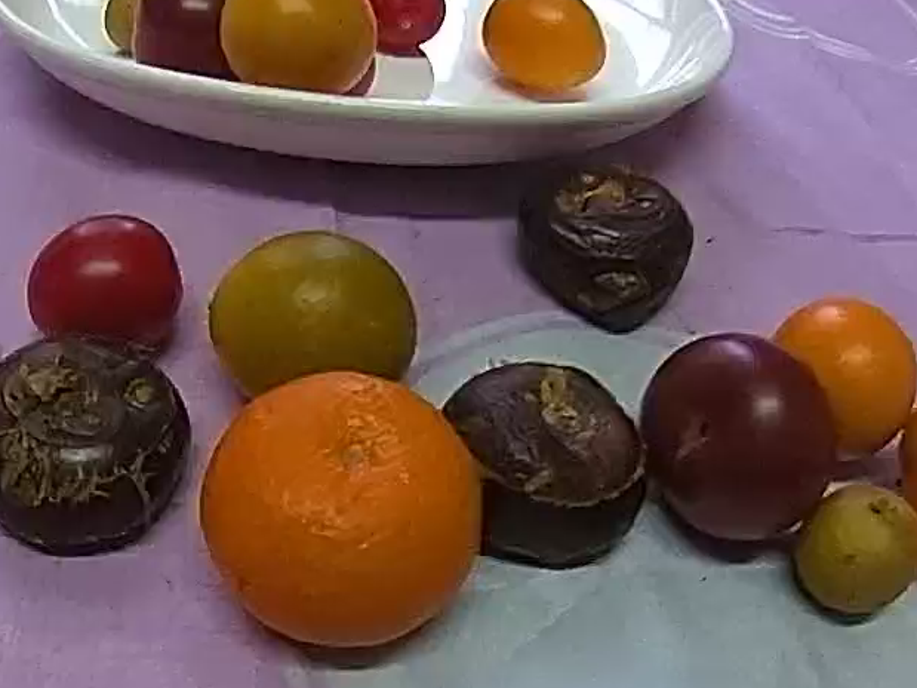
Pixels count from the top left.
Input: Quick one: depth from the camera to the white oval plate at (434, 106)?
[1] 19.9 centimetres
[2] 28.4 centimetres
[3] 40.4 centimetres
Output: [1] 19.9 centimetres
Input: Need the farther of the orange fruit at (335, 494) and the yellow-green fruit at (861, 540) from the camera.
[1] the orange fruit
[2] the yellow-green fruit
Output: [2] the yellow-green fruit
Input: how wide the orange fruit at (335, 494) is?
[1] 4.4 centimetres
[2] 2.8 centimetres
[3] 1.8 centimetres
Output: [1] 4.4 centimetres
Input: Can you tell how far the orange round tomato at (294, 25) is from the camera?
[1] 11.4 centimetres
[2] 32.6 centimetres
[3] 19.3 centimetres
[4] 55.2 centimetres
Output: [3] 19.3 centimetres
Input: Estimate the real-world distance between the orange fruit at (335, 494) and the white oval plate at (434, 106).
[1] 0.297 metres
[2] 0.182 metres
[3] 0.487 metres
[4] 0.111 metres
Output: [4] 0.111 metres
